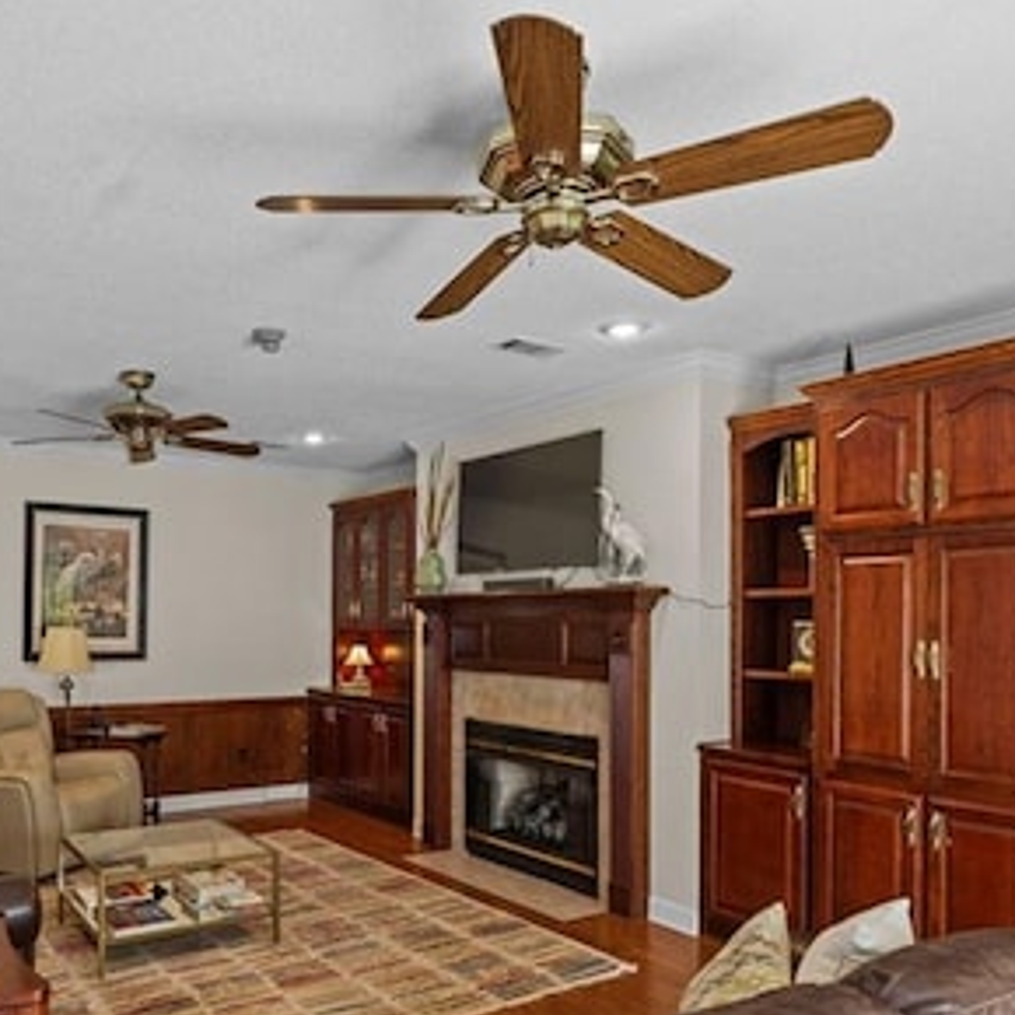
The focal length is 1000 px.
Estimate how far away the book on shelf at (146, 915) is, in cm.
409.4
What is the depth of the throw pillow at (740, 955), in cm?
200.4
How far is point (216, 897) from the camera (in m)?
4.24
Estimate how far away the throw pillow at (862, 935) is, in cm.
187.3
